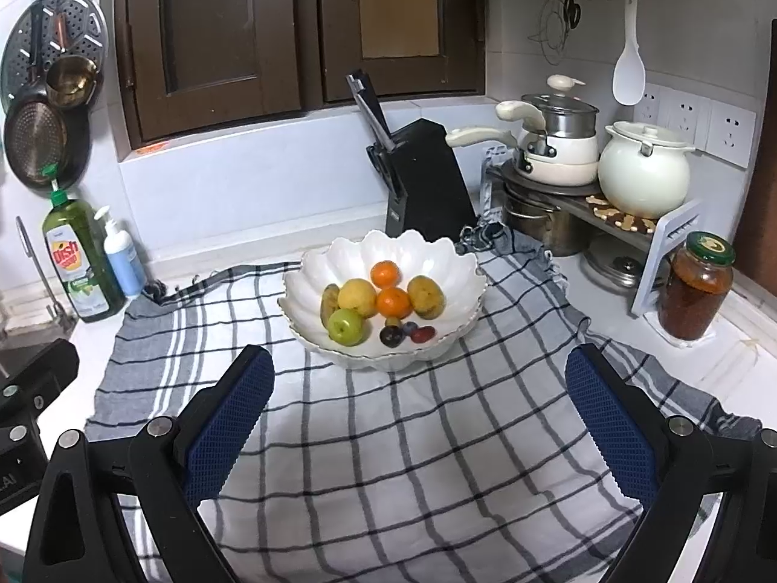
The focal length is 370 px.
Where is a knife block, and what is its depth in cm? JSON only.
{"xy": [429, 199], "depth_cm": 65.0}
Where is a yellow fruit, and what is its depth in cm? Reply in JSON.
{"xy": [358, 295], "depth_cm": 50.3}
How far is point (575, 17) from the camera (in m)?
0.546
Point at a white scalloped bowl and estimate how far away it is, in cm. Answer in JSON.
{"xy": [348, 259], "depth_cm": 60.0}
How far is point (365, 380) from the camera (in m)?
0.432
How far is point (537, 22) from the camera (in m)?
0.669
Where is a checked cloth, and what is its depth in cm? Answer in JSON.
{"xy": [452, 480], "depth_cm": 31.1}
